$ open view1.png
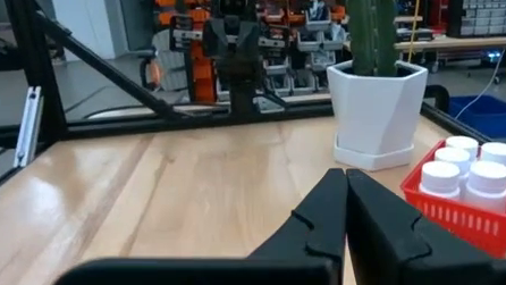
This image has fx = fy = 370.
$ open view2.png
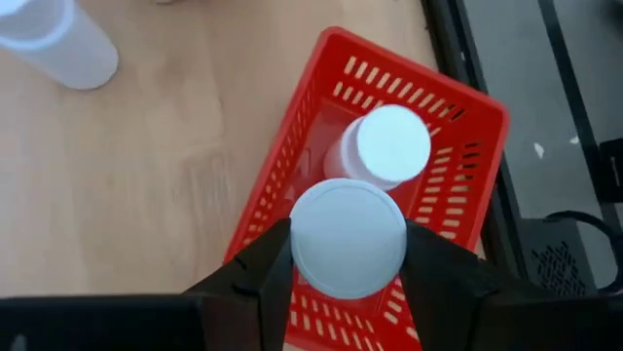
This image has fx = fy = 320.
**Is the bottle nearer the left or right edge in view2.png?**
left

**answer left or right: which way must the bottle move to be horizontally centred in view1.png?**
left

